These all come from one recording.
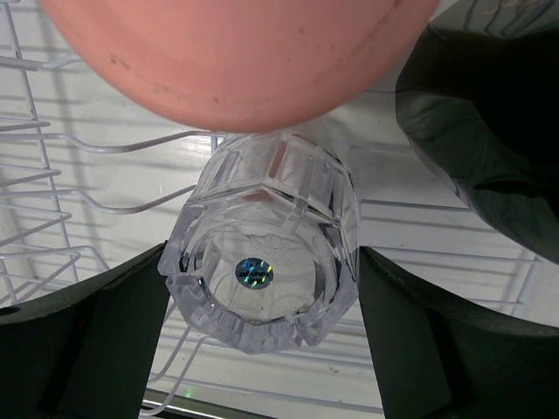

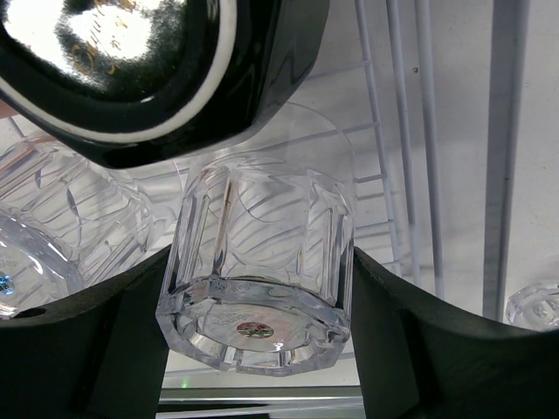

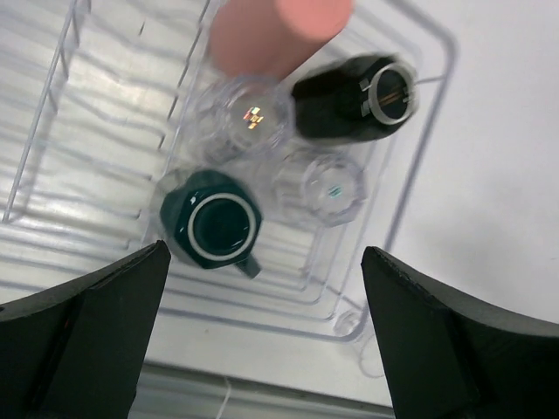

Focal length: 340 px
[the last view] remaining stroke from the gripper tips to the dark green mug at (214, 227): 58 mm
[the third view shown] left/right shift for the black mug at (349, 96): Right 63 mm
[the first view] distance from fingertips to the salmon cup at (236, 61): 110 mm
